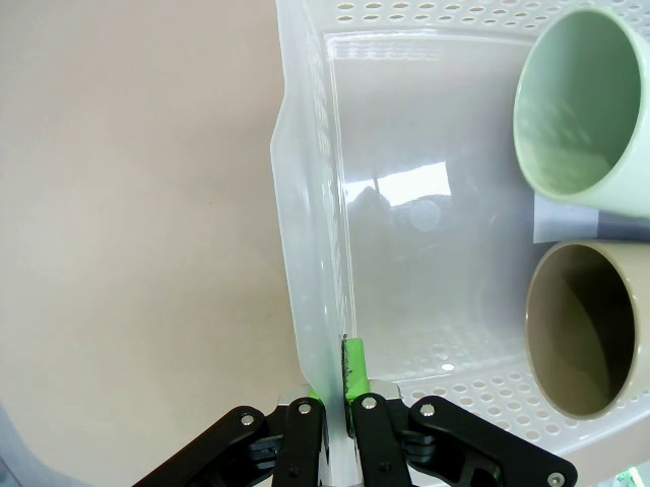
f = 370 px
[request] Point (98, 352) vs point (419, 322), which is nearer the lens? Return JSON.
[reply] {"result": "point (419, 322)"}
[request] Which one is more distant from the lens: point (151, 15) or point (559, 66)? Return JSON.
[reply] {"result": "point (151, 15)"}
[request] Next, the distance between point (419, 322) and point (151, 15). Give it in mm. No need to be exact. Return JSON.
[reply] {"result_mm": 256}
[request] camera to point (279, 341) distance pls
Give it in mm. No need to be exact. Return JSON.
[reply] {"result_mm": 229}
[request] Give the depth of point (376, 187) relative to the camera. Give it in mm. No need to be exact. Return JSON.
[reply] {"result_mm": 194}
